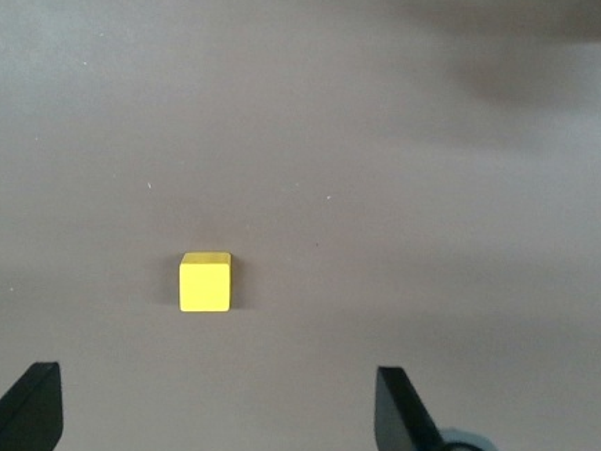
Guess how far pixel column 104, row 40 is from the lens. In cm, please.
52.3
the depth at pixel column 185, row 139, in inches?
21.6
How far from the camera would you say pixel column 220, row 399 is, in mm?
611
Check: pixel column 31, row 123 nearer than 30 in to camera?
Yes.
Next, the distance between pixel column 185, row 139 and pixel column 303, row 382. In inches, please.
11.7
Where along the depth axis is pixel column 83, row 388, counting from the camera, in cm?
59.9
